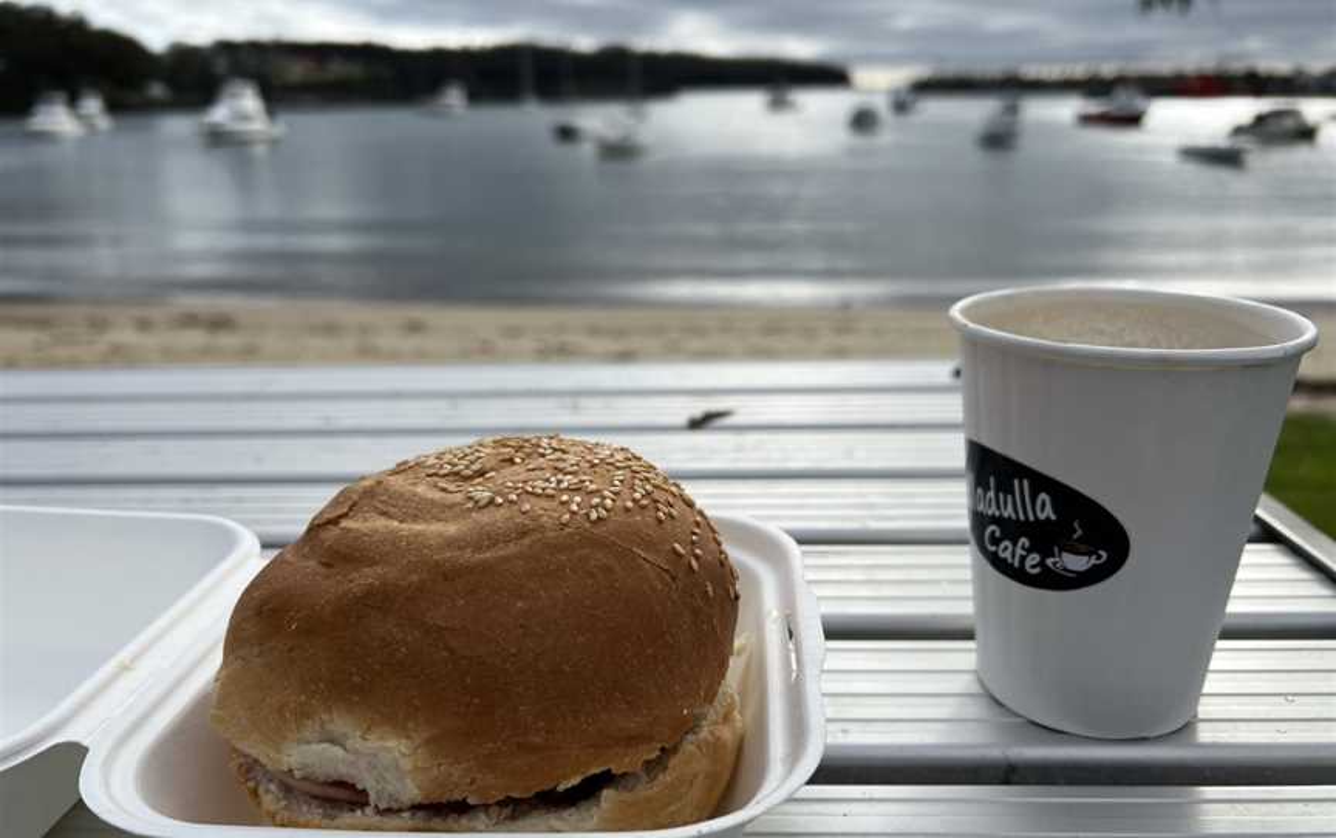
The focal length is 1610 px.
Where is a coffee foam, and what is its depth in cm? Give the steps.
Location: (1123, 325)
Edge pixels: (974, 316), (1274, 340)
Apparent span = √((1274 - 974)² + (340 - 316)²) = 301 px
True span ≈ 8.1 cm
Depth = focal length × true span / apparent span = 1610 × 8.1 / 301 = 43.3 cm
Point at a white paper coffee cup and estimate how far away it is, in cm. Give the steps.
Location: (1115, 490)
Edge pixels: (1075, 732), (1146, 292)
Apparent span = √((1146 - 1075)² + (732 - 292)²) = 446 px
True span ≈ 10.9 cm
Depth = focal length × true span / apparent span = 1610 × 10.9 / 446 = 39.3 cm
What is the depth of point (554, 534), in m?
0.357
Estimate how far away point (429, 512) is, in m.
0.365
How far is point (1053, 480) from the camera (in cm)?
39.1
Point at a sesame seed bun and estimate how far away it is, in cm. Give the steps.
Location: (481, 628)
Edge pixels: (217, 688), (732, 568)
Apparent span = √((732 - 217)² + (688 - 568)²) = 529 px
True span ≈ 11.4 cm
Depth = focal length × true span / apparent span = 1610 × 11.4 / 529 = 34.7 cm
